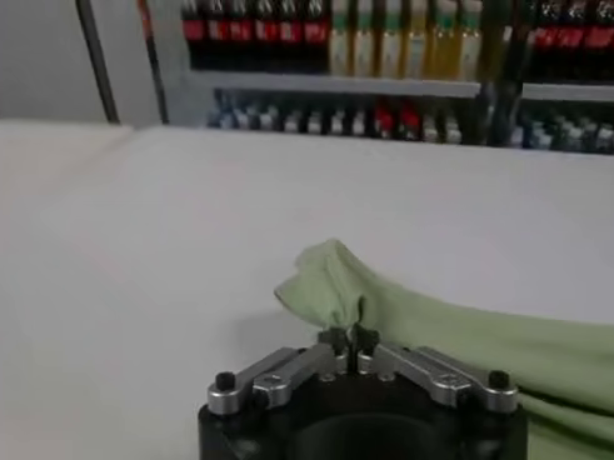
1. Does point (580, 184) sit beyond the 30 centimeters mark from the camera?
yes
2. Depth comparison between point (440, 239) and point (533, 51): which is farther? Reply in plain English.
Between point (440, 239) and point (533, 51), the one lying at greater depth is point (533, 51).
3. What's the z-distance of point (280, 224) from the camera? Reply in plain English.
In this image, the depth of point (280, 224) is roughly 39.3 centimeters.
